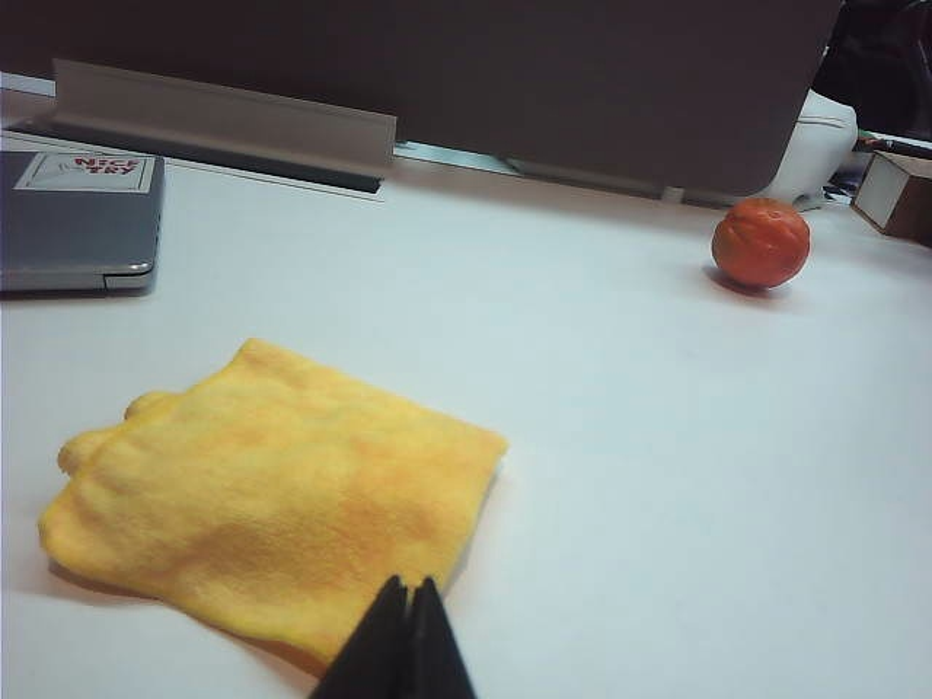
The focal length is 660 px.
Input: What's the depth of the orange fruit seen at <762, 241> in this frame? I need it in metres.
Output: 0.541 metres
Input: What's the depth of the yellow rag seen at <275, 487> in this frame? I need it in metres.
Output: 0.264 metres
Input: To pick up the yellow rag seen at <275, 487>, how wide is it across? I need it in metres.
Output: 0.163 metres
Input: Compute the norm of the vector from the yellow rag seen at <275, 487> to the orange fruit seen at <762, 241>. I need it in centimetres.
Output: 44.1 centimetres
